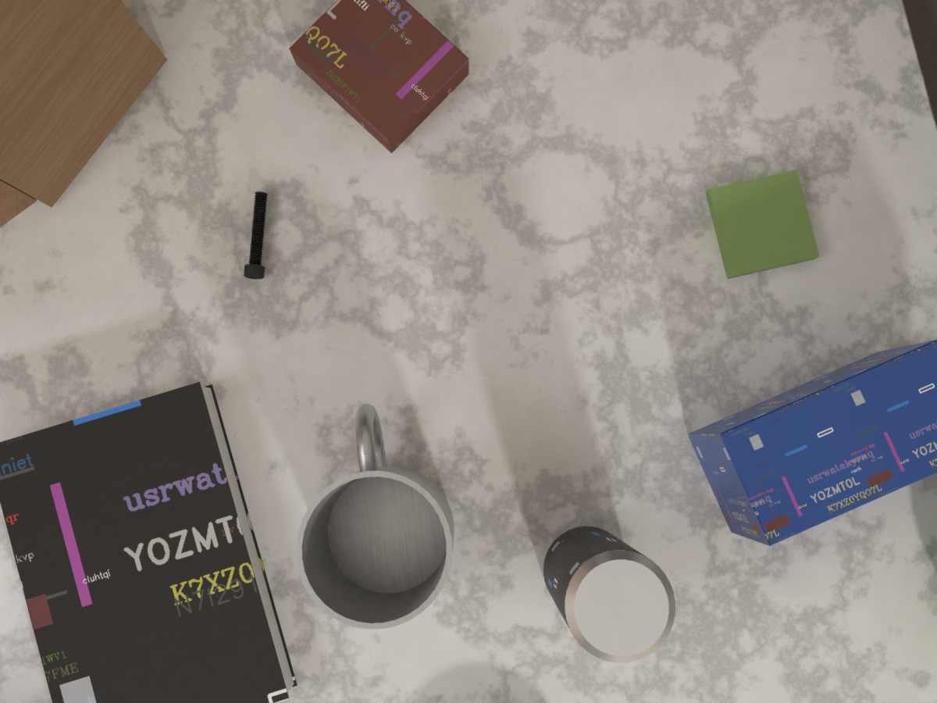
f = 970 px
Give me the range from the camera to the bolt at pixel column 257, row 238.
Options: 109.5 cm | 59.9 cm
=> 59.9 cm
Depth of the box at pixel column 824, row 444 from the viewer?
Options: 52.1 cm | 93.5 cm
=> 52.1 cm
How far is the mug at pixel column 375, row 539 from where the picture was taken?
Options: 124.9 cm | 58.8 cm | 85.7 cm
=> 58.8 cm
What's the depth of the spot at pixel column 659, row 419 in this frame?
Options: 59.9 cm | 123.4 cm | 29.1 cm
=> 59.9 cm
How far off is the spot at pixel column 340, row 440 from the mug at pixel column 375, row 539?
Options: 3.3 cm | 6.5 cm
=> 6.5 cm
Quick check: how far is the box at pixel column 824, row 444 from the bolt at pixel column 257, row 238?
Options: 22.6 cm | 35.4 cm
=> 35.4 cm
